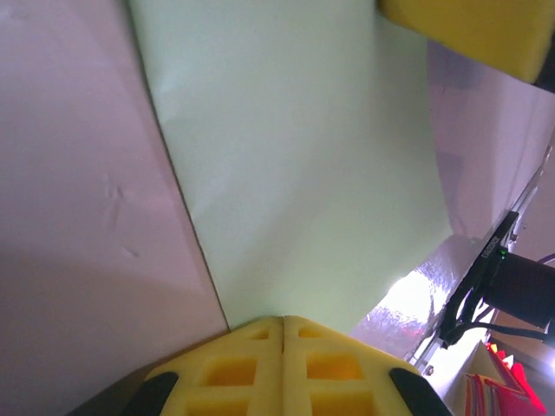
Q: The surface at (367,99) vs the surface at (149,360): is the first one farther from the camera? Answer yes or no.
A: Yes.
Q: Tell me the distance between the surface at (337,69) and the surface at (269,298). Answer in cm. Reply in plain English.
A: Between the surface at (337,69) and the surface at (269,298), the distance is 6.1 cm.
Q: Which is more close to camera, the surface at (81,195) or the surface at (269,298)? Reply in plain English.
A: Weighing the surface at (81,195) against the surface at (269,298) for camera distance, the nearer is the surface at (81,195).
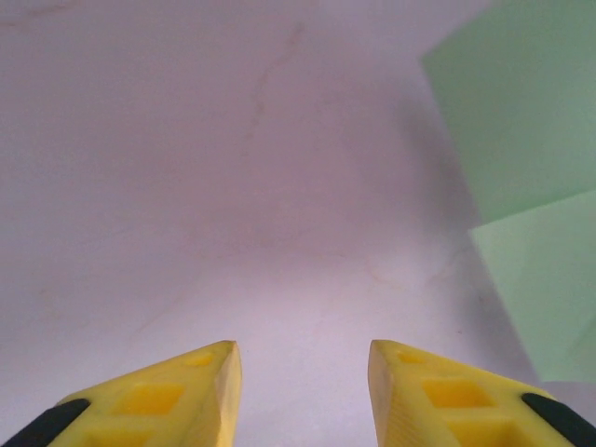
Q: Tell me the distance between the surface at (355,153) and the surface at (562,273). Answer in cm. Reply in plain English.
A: Between the surface at (355,153) and the surface at (562,273), the distance is 12.9 cm.
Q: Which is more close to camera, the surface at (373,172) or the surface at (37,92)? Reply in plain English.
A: Weighing the surface at (373,172) against the surface at (37,92) for camera distance, the nearer is the surface at (37,92).
